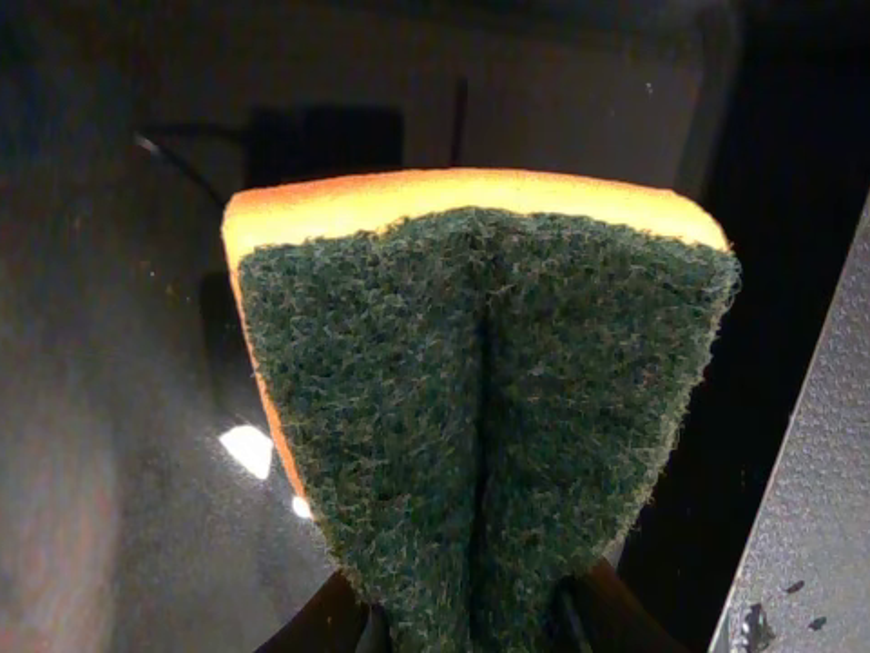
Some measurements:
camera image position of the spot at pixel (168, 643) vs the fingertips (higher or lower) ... Lower.
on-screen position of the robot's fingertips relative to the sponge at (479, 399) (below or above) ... Below.
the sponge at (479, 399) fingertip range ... 3.7 centimetres.
